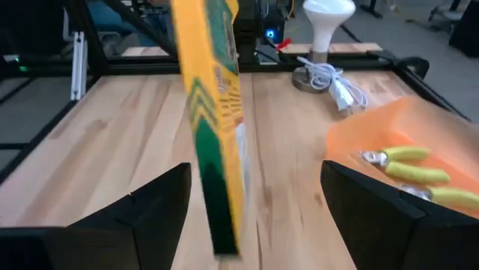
wrist image vertical delta from the gripper axis to the yellow-and-green crayon box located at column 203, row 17 = 0.06 m up
lateral correction for the yellow-and-green crayon box = 0.02 m left
the orange bin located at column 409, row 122 along-axis offset from the fingertips = 0.28 m
the orange bin lateral offset from the gripper axis = 0.27 m right
range to the yellow-and-green crayon box = 0.07 m
